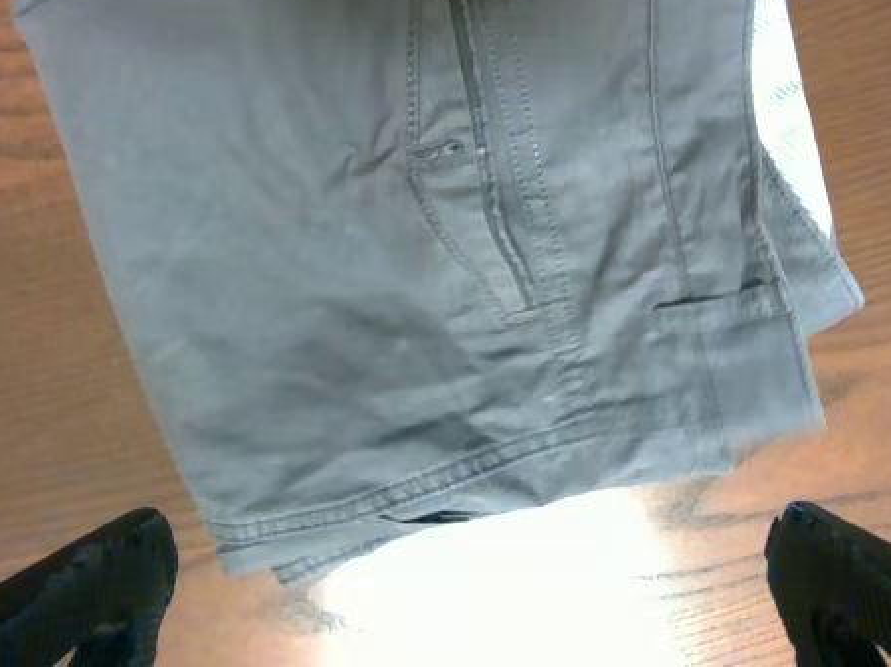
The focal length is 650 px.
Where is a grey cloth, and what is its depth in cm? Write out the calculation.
Pixel: (458, 220)
Edge pixels: (105, 281), (803, 104)
Size in pixels = sqrt((803 - 105)^2 + (281 - 104)^2) = 720 px
True size: about 30.7 cm
Depth = focal length * true size / size in pixels = 650 * 30.7 / 720 = 27.7 cm
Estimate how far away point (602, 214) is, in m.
0.27
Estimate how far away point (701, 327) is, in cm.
28.5
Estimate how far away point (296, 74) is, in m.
0.25
